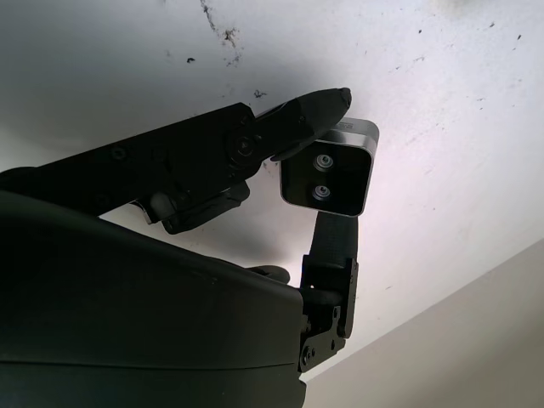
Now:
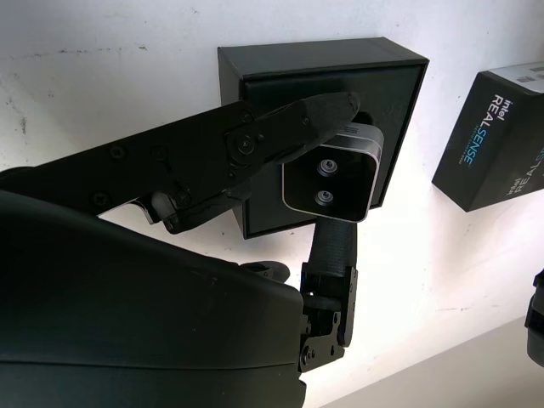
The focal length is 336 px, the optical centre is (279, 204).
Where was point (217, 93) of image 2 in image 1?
out of view
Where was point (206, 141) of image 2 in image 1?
on the gripper
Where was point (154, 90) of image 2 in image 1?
out of view
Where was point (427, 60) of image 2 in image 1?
out of view
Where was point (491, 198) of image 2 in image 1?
out of view
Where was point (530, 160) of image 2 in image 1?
out of view
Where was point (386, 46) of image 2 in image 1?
out of view
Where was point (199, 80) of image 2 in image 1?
out of view
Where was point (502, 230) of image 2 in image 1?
out of view
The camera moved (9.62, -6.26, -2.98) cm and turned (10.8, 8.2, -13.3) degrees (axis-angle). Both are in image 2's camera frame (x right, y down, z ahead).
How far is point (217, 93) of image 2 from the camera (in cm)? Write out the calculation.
Match in image 1: out of view, so can't triangulate
Estimated depth ≈ 16.0 cm
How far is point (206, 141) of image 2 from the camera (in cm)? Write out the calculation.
Match in image 1: it moves with the camera, so can't triangulate
Estimated depth ≈ 8.2 cm
